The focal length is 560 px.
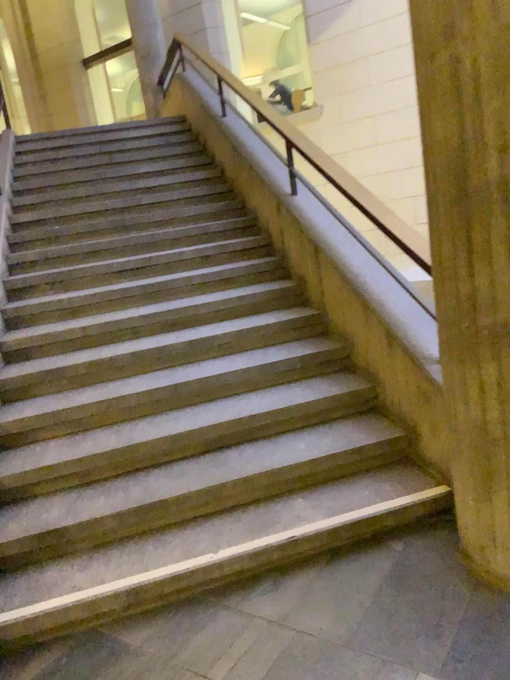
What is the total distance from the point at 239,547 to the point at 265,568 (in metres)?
0.15

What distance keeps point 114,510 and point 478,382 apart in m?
1.58

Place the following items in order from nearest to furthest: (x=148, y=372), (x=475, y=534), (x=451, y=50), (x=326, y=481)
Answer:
(x=451, y=50) → (x=475, y=534) → (x=326, y=481) → (x=148, y=372)

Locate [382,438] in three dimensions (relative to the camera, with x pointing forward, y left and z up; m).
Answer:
(2.76, -0.63, -0.52)

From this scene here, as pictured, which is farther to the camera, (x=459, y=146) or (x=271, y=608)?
(x=271, y=608)

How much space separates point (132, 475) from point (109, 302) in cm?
147

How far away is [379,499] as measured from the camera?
7.99 feet

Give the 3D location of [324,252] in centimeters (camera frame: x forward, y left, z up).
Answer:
(344, -43, 49)

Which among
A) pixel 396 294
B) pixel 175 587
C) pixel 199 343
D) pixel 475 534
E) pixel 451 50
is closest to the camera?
pixel 451 50

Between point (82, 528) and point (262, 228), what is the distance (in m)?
2.69

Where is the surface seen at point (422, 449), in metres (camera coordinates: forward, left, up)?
(2.60, -0.78, -0.54)

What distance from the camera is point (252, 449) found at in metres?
2.81

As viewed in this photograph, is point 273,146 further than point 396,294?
Yes

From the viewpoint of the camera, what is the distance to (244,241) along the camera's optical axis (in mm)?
4449

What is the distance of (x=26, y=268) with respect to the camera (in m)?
4.19

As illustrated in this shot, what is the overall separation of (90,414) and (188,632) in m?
1.34

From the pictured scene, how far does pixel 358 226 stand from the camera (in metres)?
2.98

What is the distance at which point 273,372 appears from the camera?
10.6ft

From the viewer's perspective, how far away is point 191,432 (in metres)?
2.79

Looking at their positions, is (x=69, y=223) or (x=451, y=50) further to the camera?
(x=69, y=223)

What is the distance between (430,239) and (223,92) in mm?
3492

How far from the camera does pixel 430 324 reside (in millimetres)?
2605

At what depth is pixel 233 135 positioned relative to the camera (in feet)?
15.7
